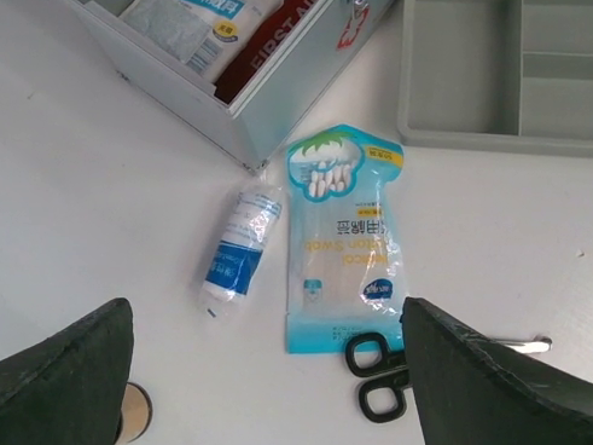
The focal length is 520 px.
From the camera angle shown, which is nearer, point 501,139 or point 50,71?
point 501,139

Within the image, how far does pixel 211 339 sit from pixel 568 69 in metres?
0.343

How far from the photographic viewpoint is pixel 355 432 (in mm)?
371

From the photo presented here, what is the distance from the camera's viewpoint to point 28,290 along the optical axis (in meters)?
0.415

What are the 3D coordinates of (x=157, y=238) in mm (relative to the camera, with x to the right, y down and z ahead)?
(-113, 13, 417)

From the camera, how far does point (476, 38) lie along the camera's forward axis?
1.428ft

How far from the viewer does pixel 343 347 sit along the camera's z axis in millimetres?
385

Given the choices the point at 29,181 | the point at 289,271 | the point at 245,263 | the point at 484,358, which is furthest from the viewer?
the point at 29,181

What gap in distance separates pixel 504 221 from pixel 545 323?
0.262 feet

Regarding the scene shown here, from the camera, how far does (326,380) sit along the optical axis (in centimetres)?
38.1

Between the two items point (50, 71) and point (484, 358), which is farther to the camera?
point (50, 71)

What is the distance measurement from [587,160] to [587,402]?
1.270 ft

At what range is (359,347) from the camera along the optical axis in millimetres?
383

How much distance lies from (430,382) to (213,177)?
0.328 m

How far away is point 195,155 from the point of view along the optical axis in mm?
432

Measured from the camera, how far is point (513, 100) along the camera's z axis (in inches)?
15.61

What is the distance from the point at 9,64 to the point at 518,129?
1.429 feet

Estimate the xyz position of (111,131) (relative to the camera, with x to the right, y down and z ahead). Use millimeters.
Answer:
(-159, -78, 443)

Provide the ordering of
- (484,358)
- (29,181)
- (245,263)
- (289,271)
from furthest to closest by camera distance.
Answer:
(29,181) → (289,271) → (245,263) → (484,358)

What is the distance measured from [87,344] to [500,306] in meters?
0.340

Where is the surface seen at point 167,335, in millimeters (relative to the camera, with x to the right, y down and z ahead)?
(-101, 88, 398)

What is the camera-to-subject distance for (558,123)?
0.412m

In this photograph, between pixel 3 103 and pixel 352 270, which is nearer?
pixel 352 270
